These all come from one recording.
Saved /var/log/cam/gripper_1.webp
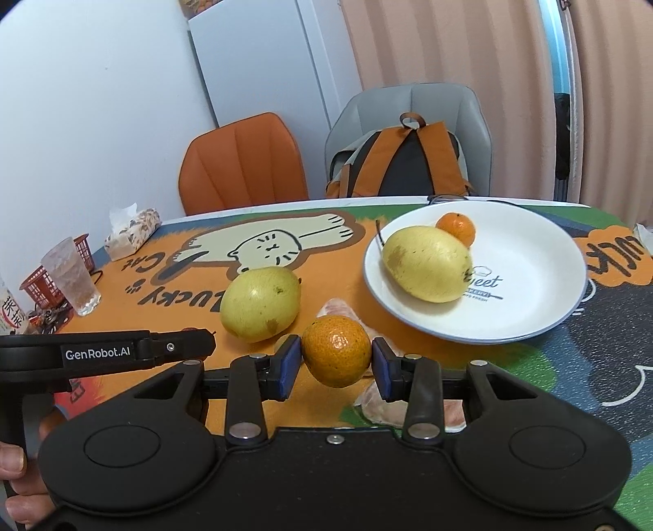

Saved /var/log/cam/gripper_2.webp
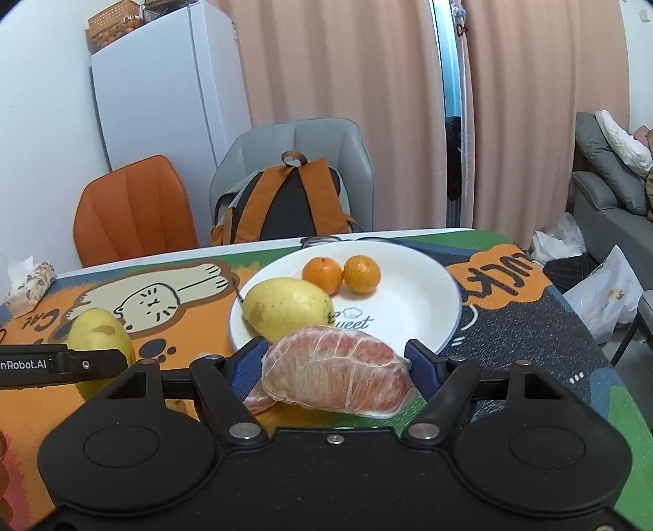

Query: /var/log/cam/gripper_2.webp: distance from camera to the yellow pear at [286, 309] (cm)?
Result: About 23.0 cm
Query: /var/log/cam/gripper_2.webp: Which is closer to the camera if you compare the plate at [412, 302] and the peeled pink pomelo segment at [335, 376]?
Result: The peeled pink pomelo segment
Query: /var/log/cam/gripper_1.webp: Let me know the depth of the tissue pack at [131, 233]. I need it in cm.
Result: About 54.6 cm
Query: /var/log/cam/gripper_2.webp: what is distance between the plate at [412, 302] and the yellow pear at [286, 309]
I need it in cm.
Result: About 12.8 cm
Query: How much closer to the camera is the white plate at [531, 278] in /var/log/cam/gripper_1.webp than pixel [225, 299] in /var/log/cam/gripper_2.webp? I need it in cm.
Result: 10.8 cm
